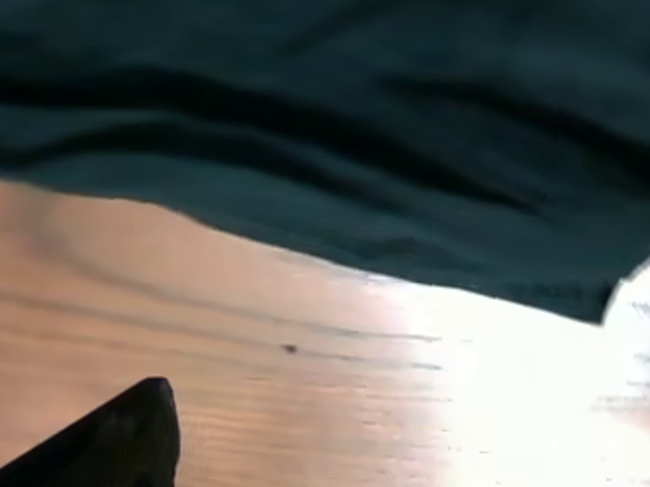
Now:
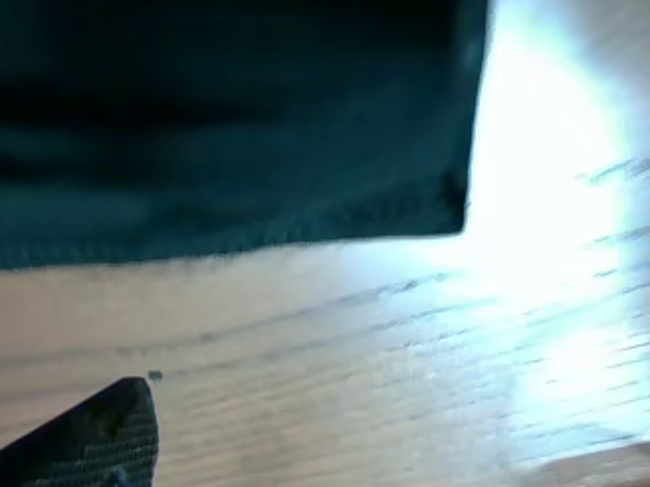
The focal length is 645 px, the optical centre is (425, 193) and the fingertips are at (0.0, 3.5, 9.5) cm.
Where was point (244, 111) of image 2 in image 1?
[505, 199]
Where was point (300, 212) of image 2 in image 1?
[498, 275]
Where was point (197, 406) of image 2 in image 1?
[308, 384]
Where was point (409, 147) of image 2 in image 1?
[601, 258]
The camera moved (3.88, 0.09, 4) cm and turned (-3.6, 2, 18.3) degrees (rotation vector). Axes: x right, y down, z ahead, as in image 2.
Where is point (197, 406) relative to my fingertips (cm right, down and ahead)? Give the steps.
In image 1: (308, 384)
Lens distortion: small
With the camera's turn undone = (308, 384) rotated by (3.6, -2, -18.3) degrees = (346, 372)
Parallax in x = 346 - 197 = 149 px
Pixels from centre = 346 - 425 = -79 px
Depth = (focal length * move right - pixels from centre * move ahead) / parallax = (645 * 3.88 - (-79) * 4) / 149 = (2502.6 - (-316)) / 149 = 2818.6 / 149 = 18.9 cm
Right of the camera = (x - centre x) * depth / focal length = (197 - 425) * 18.9 / 645 = -6.7 cm
Down from the camera = (y - centre y) * depth / focal length = (406 - 193) * 18.9 / 645 = 6.2 cm
Offset = (right, down, depth) - fingertips = (-6.7, 6.2, 18.9) - (0.0, 3.5, 9.5) = (-6.7, 2.7, 9.4) cm
Would closing now pinch that exact spot? no
